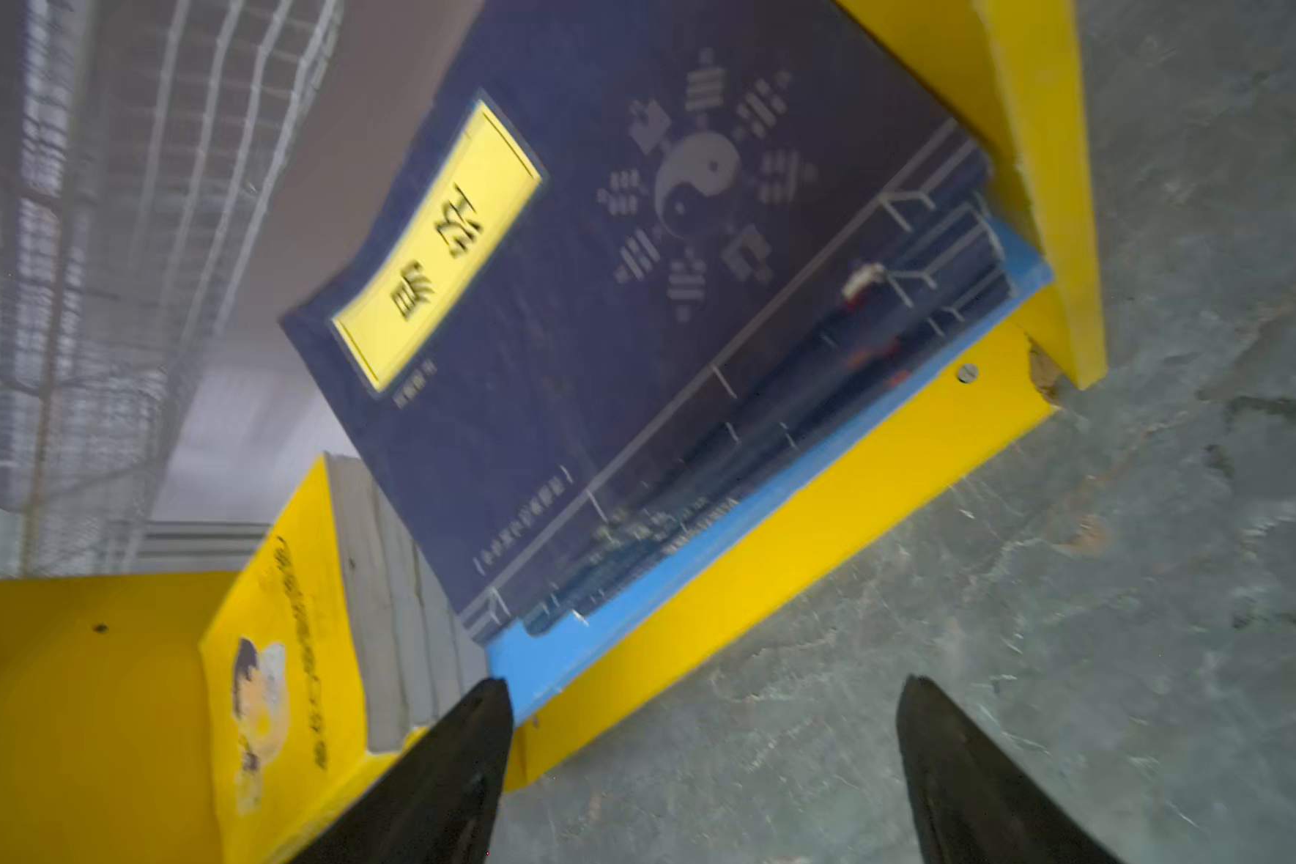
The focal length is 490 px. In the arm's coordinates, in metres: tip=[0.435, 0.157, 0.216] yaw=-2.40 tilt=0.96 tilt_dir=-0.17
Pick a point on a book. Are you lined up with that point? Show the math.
Book: at (341, 657)
Where the gripper would land if lowered straight down: (966, 609)
Gap right in the image ≈ -0.214 m
Gap up in the image ≈ -0.016 m
Image right, in the arm's axes = (cos(yaw), sin(yaw)) = (cos(-2.40), sin(-2.40)) = (-0.737, -0.675)
Image up, in the arm's axes = (-sin(yaw), cos(yaw)) = (0.675, -0.737)
Move = gap right · image right + gap up · image up = -0.214 · (-0.737, -0.675) + (-0.016) · (0.675, -0.737) = (0.147, 0.156) m
New position = tip + move = (0.435, 0.157) + (0.147, 0.156) = (0.582, 0.313) m
Length of the move = √(0.147² + 0.156²) = 0.214 m
Lined up (within 0.02 m)? 0.214 ≥ 0.02, so no
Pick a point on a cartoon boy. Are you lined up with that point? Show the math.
Cartoon boy: at (258, 673)
Where the gripper would land if lowered straight down: (966, 609)
Gap right in the image ≈ -0.334 m
Gap up in the image ≈ -0.037 m
Image right, in the arm's axes = (cos(yaw), sin(yaw)) = (cos(-2.40), sin(-2.40)) = (-0.737, -0.675)
Image up, in the arm's axes = (-sin(yaw), cos(yaw)) = (0.675, -0.737)
Move = gap right · image right + gap up · image up = -0.334 · (-0.737, -0.675) + (-0.037) · (0.675, -0.737) = (0.221, 0.253) m
New position = tip + move = (0.435, 0.157) + (0.221, 0.253) = (0.656, 0.410) m
Length of the move = √(0.221² + 0.253²) = 0.336 m
Lined up (within 0.02 m)? 0.336 ≥ 0.02, so no
